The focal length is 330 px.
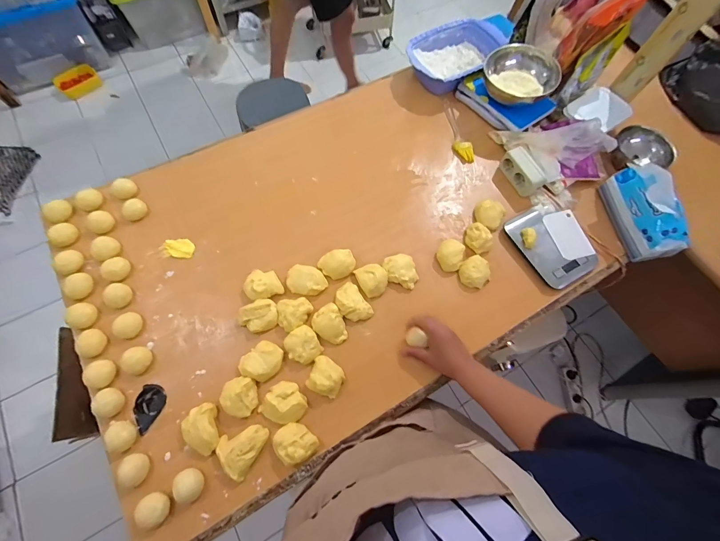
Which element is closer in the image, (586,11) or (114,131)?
(586,11)

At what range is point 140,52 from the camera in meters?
1.954

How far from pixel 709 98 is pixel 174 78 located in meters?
2.637

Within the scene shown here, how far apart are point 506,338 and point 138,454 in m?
0.675

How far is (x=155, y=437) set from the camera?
1.800 ft

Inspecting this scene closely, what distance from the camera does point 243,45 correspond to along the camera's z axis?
202.0 centimetres

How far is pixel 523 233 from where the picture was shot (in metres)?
0.699

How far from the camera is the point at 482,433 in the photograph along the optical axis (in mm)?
516

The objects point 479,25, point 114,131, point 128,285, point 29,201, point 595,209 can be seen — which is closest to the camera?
point 128,285

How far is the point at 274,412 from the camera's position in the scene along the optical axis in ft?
1.814

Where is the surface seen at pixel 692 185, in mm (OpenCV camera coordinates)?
(1083, -277, 1060)

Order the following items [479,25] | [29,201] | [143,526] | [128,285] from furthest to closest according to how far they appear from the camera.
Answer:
[29,201]
[479,25]
[128,285]
[143,526]

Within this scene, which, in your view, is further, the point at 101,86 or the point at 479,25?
the point at 101,86

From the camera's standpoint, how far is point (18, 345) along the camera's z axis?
127.3 centimetres

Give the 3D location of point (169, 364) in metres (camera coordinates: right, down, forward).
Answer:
(-0.348, 0.171, 0.593)

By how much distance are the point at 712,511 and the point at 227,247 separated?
1780 millimetres

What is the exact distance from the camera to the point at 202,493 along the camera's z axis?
0.527 metres

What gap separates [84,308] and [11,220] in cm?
145.1

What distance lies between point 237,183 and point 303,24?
1.803 meters

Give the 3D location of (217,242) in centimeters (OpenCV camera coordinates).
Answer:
(-30.5, -6.0, 69.4)

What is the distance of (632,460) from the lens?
1.260 m

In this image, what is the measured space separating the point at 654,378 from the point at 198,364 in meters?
1.481

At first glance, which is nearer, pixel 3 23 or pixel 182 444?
pixel 182 444
